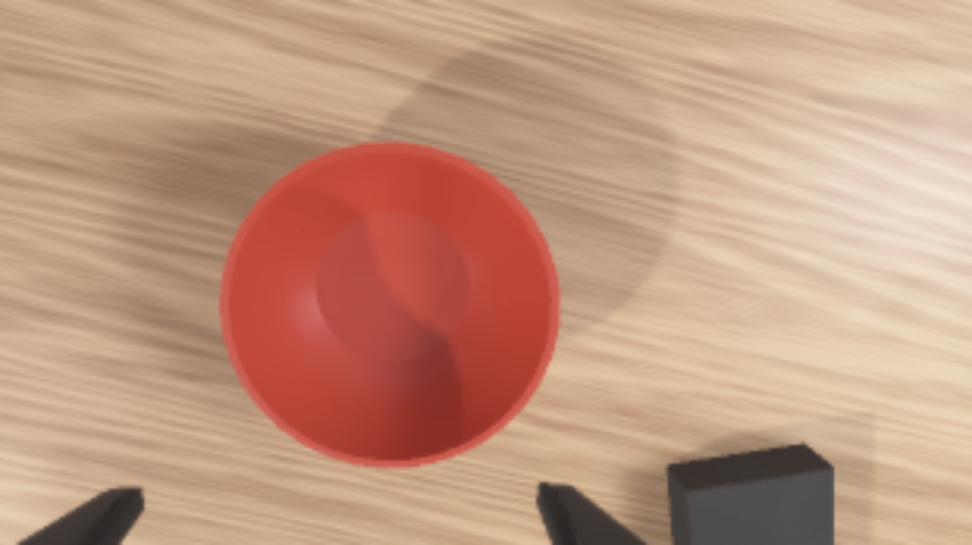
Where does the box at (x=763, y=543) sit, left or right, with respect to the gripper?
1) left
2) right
2) right
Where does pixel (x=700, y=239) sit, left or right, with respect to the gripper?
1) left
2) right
2) right
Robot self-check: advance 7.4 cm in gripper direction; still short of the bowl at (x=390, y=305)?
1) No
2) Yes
2) Yes
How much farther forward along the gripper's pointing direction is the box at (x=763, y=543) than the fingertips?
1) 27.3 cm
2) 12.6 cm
2) 12.6 cm
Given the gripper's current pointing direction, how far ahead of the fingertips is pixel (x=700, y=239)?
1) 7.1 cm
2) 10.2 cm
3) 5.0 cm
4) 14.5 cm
4) 14.5 cm
